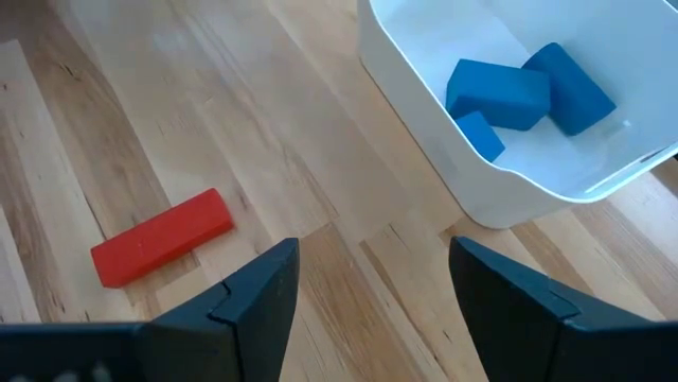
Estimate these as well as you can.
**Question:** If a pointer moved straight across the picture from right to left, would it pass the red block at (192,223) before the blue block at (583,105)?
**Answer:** No

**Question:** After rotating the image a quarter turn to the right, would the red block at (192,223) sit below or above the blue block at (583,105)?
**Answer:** Above

